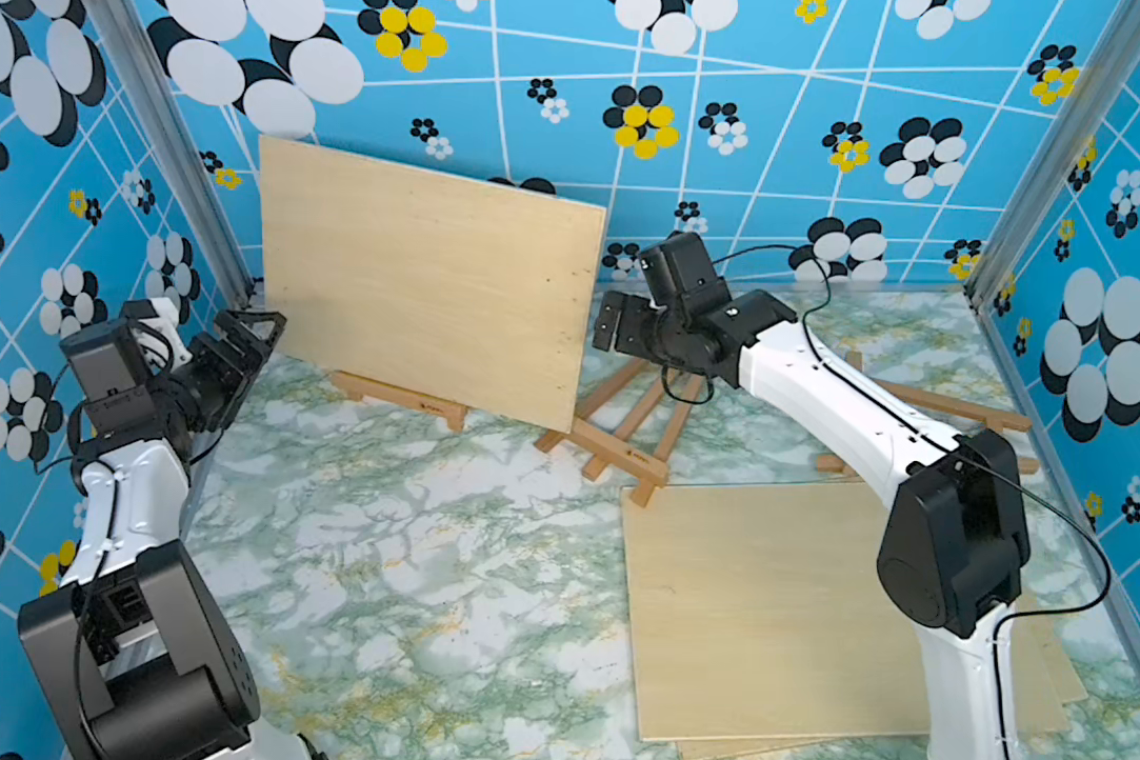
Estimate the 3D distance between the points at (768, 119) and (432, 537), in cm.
70.8
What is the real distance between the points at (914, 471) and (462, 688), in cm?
55.0
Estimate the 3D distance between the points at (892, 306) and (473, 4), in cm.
75.7
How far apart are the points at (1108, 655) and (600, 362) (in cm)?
70.0
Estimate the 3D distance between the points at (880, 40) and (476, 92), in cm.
51.1
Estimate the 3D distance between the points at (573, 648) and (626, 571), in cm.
10.8
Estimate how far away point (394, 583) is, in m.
0.928
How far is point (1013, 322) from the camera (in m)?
1.193
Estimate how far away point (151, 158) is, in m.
1.021
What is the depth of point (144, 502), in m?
0.539
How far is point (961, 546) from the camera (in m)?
0.534
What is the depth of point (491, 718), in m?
0.828
